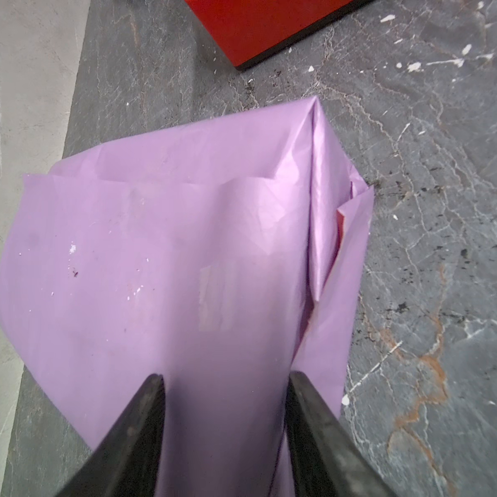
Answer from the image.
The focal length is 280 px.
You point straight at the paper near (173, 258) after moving 19 millimeters to the left and 34 millimeters up.
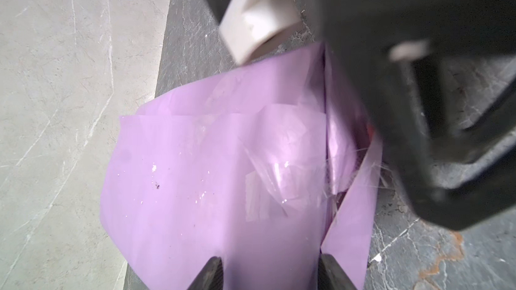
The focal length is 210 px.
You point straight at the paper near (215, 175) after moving 28 millimeters to the left and 28 millimeters up.
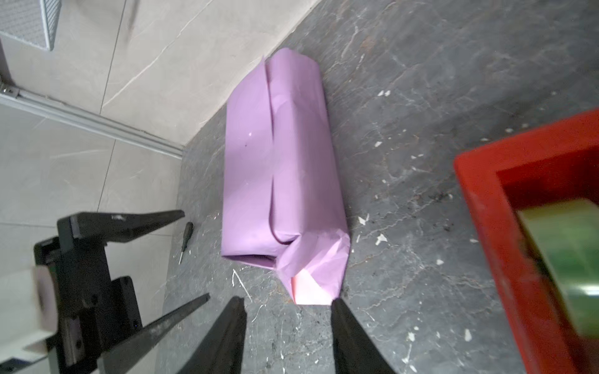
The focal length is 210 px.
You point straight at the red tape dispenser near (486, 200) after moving 98 millimeters to the right and 37 millimeters up.
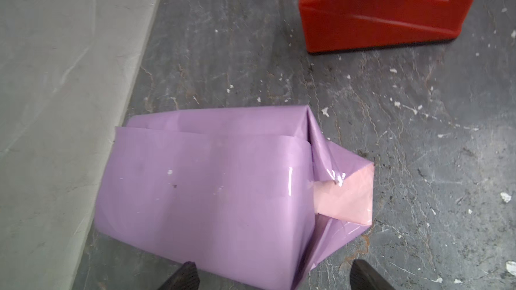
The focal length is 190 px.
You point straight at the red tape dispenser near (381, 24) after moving 109 millimeters to the right and 118 millimeters up.
